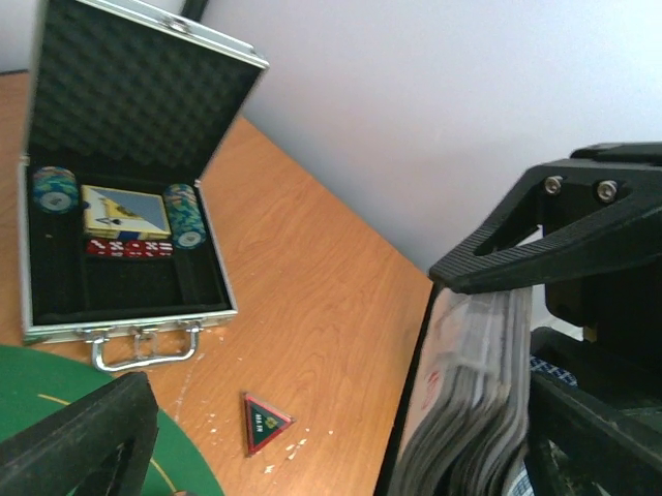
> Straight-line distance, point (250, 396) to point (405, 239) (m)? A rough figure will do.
0.52 meters
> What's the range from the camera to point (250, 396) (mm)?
454 millimeters
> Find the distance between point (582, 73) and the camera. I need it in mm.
605 millimeters
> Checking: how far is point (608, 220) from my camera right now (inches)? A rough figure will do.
4 inches
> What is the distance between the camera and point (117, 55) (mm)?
376 millimeters
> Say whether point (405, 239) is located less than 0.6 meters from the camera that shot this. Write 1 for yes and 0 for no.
0
